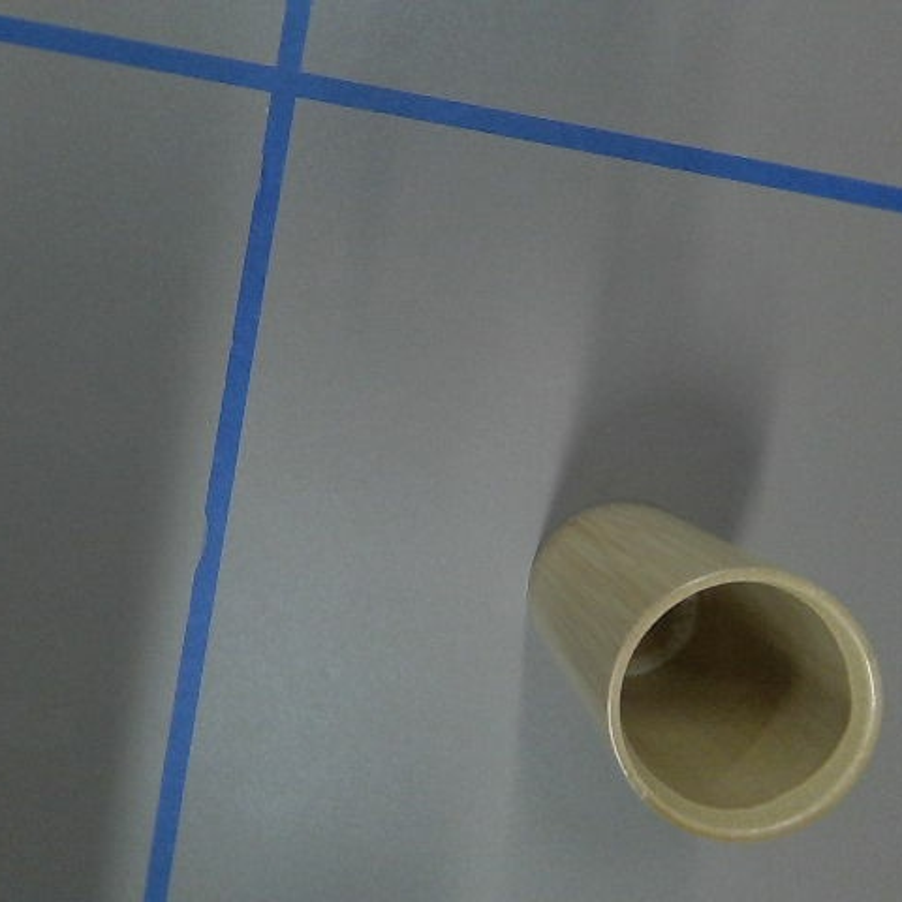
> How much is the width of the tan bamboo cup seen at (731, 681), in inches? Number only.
2.9
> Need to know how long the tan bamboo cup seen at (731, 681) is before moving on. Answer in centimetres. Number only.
13.6
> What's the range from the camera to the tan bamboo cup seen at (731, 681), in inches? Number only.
13.1
